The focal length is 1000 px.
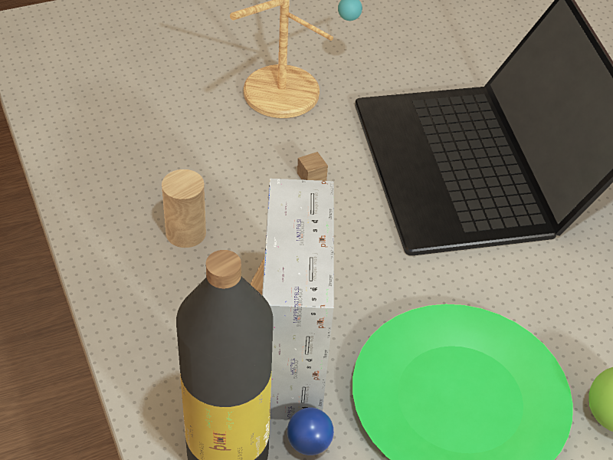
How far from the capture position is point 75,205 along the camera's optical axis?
51.70 inches

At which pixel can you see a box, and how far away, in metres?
[299,291], 0.972 metres

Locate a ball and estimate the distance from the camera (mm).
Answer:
(310,431), 1048 mm

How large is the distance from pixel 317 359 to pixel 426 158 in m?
0.46

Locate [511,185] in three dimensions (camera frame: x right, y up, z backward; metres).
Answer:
(0.278, 0.061, -1.360)

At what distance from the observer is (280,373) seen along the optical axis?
1044mm

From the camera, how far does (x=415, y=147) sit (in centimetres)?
140.2

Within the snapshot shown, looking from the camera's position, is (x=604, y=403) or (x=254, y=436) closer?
(x=254, y=436)

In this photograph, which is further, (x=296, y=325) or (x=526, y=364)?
(x=526, y=364)

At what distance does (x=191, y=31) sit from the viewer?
157.8cm

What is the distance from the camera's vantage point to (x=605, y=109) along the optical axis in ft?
4.18

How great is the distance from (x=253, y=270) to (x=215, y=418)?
32.7cm

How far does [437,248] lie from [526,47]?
35.7 centimetres

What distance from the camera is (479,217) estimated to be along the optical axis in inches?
51.76

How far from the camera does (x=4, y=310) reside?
195.0 cm

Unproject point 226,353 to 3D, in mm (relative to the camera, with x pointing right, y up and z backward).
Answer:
(-70, -108, -878)

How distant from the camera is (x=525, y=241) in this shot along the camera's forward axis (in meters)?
1.30

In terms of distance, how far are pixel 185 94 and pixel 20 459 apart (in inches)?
28.50

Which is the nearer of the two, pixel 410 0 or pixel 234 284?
pixel 234 284
